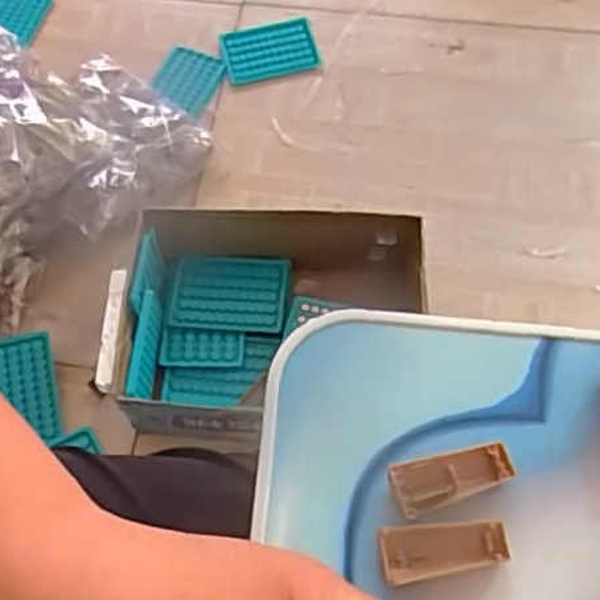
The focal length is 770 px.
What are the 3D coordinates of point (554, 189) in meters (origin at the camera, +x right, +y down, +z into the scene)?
(0.326, -0.144, 1.039)

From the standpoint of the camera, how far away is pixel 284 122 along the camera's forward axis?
42.58 inches

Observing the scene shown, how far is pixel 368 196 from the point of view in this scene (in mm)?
1030

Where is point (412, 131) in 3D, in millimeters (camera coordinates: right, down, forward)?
(152, -232, 1080)

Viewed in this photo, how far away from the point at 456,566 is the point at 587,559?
0.053m

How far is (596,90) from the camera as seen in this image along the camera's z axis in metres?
1.138

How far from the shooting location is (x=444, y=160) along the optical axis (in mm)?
1057

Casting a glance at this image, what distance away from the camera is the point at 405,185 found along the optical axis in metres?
1.036

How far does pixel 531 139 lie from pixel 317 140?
0.944 feet

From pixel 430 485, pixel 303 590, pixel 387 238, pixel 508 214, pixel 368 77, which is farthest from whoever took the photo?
pixel 368 77

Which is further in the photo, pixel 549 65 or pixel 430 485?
pixel 549 65

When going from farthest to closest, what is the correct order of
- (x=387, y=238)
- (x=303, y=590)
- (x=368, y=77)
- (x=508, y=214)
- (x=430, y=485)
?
(x=368, y=77), (x=508, y=214), (x=387, y=238), (x=430, y=485), (x=303, y=590)

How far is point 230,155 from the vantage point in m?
1.042

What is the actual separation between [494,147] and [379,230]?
30.6cm

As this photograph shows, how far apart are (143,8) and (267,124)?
32.9 centimetres

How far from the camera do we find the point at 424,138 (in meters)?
1.075

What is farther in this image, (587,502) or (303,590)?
(587,502)

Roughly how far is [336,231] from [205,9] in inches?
21.50

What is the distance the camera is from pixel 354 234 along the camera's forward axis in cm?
86.1

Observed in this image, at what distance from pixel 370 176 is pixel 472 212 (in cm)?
13.9

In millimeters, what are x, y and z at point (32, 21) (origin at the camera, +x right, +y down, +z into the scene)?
(-431, -448, 1205)

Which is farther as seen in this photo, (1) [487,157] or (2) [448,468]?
(1) [487,157]

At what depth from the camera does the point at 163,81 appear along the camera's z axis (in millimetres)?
1150
